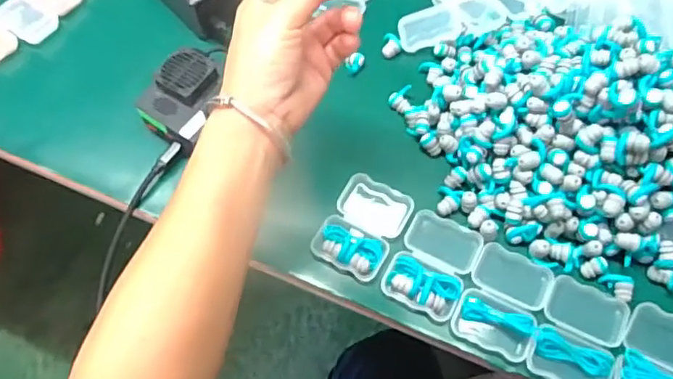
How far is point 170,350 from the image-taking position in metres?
0.30

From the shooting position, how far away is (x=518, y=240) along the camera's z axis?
0.42 m

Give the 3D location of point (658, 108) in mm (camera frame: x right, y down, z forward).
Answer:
(230, -58, 396)

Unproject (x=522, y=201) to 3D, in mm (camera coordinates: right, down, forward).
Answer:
(142, 9, 425)

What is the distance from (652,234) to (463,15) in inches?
9.79

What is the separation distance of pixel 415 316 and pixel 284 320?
2.496 ft

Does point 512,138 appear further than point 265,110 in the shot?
Yes

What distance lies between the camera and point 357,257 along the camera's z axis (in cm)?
41.6

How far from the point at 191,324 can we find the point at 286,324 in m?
0.84

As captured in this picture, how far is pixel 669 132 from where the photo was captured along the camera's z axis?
38.8 cm

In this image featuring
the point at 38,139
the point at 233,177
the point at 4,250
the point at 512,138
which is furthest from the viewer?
the point at 4,250

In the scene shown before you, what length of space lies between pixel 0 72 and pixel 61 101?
0.214ft

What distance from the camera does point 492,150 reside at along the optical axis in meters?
0.44

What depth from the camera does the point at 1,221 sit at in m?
1.22

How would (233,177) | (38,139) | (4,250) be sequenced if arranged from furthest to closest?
(4,250) > (38,139) > (233,177)

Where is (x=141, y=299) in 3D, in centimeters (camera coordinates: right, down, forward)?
(-10.6, 6.0, 30.3)

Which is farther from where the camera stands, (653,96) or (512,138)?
(512,138)

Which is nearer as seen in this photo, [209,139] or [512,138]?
[209,139]

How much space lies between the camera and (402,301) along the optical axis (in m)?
0.41

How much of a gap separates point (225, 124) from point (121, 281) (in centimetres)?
10.6

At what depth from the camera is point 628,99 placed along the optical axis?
382mm

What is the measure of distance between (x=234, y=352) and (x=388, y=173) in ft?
2.10

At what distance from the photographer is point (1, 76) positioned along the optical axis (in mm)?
525
